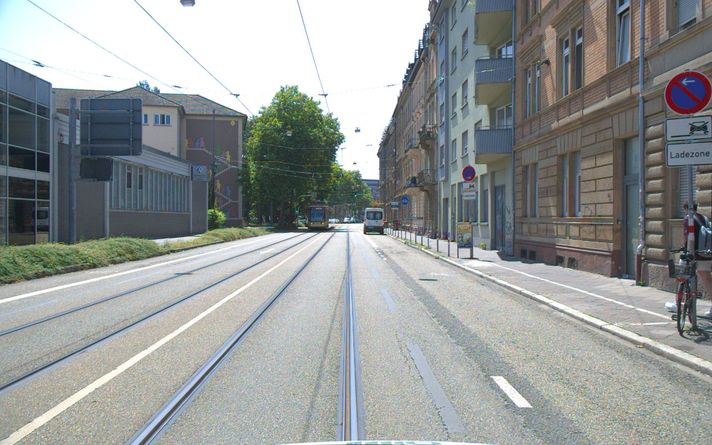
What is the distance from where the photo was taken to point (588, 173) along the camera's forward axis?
55.2 feet

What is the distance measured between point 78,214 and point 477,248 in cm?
1980

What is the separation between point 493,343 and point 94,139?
2618 cm

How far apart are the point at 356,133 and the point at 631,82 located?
38.5 meters

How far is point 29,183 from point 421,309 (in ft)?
75.5

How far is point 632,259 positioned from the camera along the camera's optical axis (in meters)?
15.2

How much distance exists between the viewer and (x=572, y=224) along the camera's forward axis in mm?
18003

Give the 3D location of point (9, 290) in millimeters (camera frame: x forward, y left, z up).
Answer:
(12579, 7412, -1445)

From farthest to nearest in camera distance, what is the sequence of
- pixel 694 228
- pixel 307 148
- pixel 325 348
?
pixel 307 148 → pixel 694 228 → pixel 325 348

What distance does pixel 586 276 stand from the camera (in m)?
15.8

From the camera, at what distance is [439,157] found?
42273mm

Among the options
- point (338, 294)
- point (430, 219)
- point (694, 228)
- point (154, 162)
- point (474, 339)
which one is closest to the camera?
point (474, 339)

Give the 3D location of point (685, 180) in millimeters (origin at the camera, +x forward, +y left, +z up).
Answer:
(12468, -6736, 761)

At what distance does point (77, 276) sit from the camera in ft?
53.0

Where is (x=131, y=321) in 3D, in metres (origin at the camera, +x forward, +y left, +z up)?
(8.84, 3.40, -1.44)

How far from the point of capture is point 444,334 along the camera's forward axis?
8096mm

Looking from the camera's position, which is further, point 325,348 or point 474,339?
point 474,339

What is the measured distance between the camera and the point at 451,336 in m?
7.88

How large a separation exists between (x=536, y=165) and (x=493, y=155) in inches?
144

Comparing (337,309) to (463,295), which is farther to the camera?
(463,295)

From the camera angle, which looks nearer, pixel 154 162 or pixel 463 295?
pixel 463 295

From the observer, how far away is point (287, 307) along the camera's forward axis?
34.3 feet

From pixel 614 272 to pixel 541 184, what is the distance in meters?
6.16
